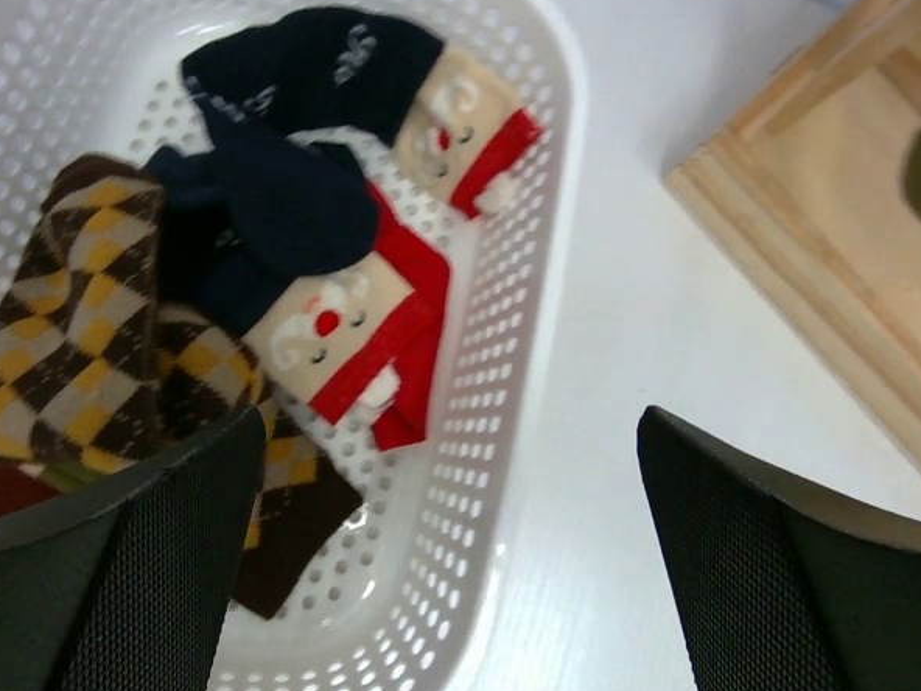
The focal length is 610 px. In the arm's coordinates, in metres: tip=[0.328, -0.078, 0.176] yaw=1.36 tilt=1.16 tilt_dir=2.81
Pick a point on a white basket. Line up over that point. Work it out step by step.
White basket: pixel (73, 58)
Spot straight below the gripper: (369, 473)
Error right in the image ≈ -0.140 m
Error up in the image ≈ 0.173 m
Image right, in the arm's axes = (cos(yaw), sin(yaw)) = (cos(1.36), sin(1.36)) = (0.209, 0.978)
Image up, in the arm's axes = (-sin(yaw), cos(yaw)) = (-0.978, 0.209)
Move = error right · image right + error up · image up = -0.140 · (0.209, 0.978) + 0.173 · (-0.978, 0.209) = (-0.198, -0.101) m
Target = tip + move = (0.328, -0.078) + (-0.198, -0.101) = (0.130, -0.179) m
Length of the move = √((-0.198)² + (-0.101)²) = 0.222 m
Lined up to begin with (within 0.02 m)? 0.222 ≥ 0.02, so no
